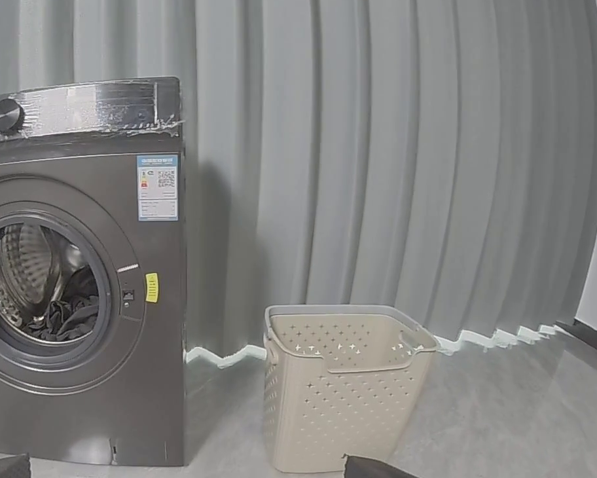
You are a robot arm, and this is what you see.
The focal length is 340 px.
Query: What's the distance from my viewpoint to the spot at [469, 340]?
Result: It's about 1631mm away.
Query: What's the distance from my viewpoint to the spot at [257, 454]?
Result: It's about 778mm away.
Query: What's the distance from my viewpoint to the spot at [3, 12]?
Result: It's about 735mm away.
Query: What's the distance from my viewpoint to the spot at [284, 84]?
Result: It's about 1114mm away.
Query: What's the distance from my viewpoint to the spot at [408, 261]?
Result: It's about 1395mm away.
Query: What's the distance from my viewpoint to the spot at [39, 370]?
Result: It's about 518mm away.
